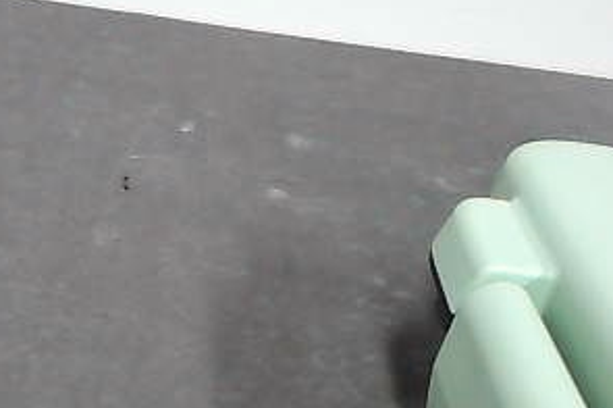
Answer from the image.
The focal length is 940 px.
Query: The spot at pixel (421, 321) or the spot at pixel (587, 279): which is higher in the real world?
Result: The spot at pixel (587, 279).
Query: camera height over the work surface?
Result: 20.6 centimeters.
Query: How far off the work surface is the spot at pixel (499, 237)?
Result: 7.9 centimeters.
